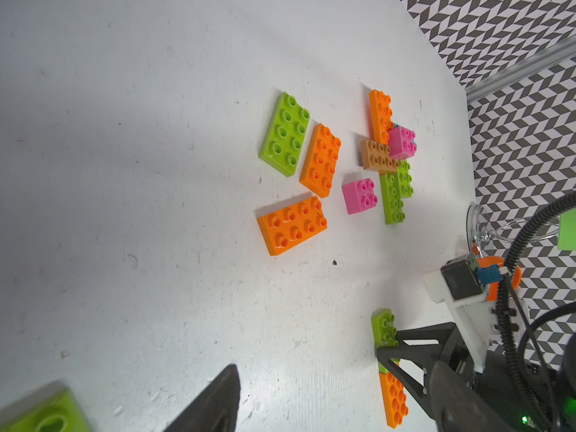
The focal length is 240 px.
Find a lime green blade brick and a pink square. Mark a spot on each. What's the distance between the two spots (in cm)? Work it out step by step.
Lime green blade brick: pixel (280, 152), depth ≈ 20.5 cm
Pink square: pixel (359, 195), depth ≈ 26.7 cm
Difference across the image ≈ 8.0 cm
Depth difference = 26.7 - 20.5 = 6.2 cm
Straight-line distance = √(difference across the image² + depth difference²) = √(8.0² + 6.2²) = 10.1 cm
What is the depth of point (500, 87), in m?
0.674
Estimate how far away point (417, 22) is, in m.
0.497
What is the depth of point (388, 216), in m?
0.327
